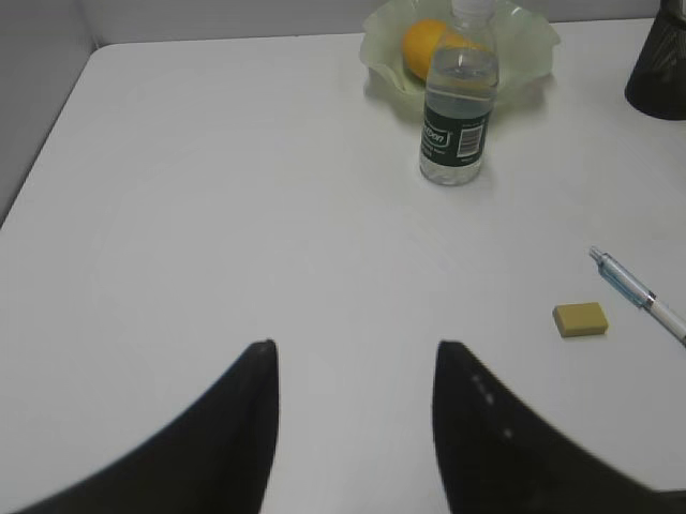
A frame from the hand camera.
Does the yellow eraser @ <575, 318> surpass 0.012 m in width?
Yes

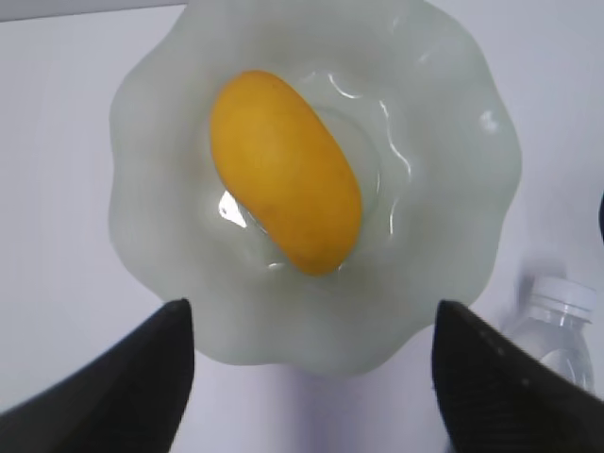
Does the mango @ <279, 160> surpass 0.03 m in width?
Yes

